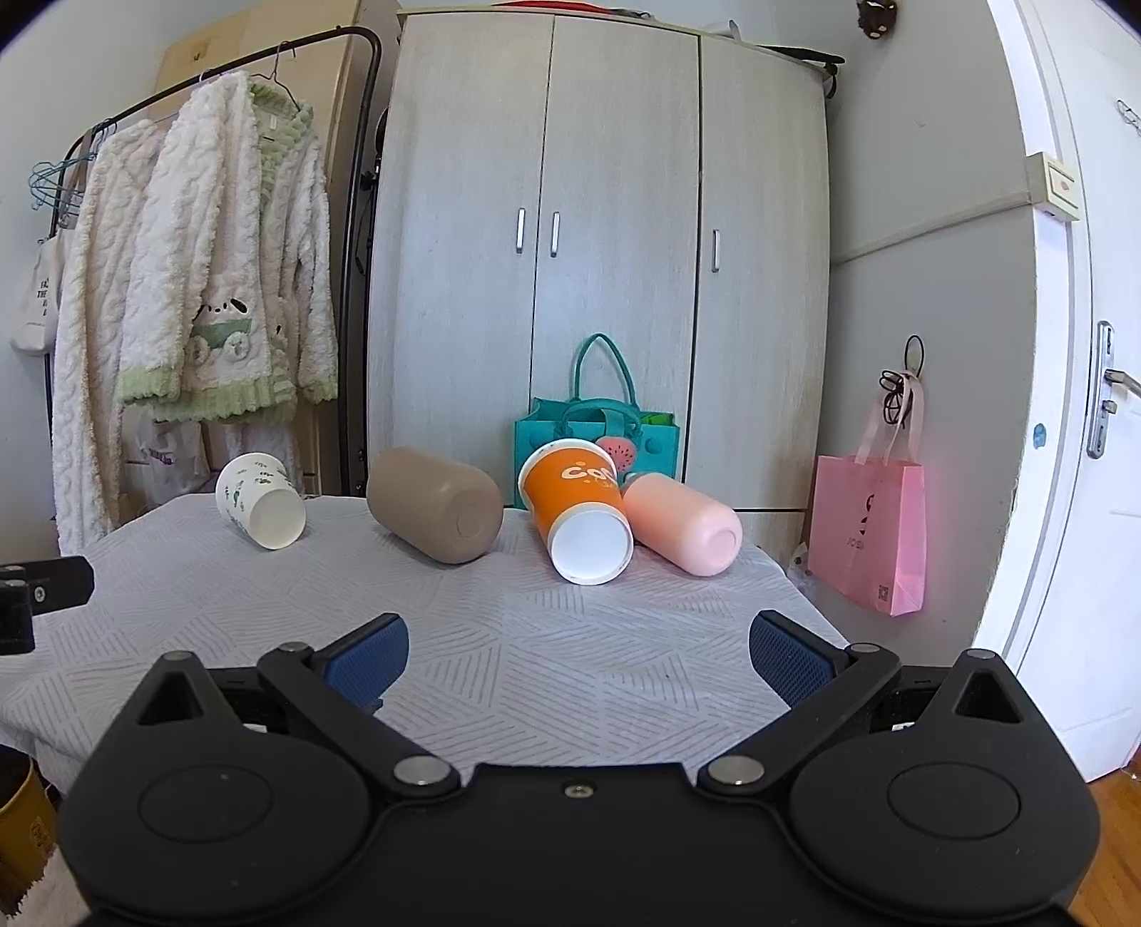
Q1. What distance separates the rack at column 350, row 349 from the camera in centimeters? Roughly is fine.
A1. 113cm

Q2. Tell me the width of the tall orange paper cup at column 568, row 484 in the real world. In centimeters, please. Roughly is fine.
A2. 7cm

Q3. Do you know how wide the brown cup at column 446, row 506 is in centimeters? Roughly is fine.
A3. 7cm

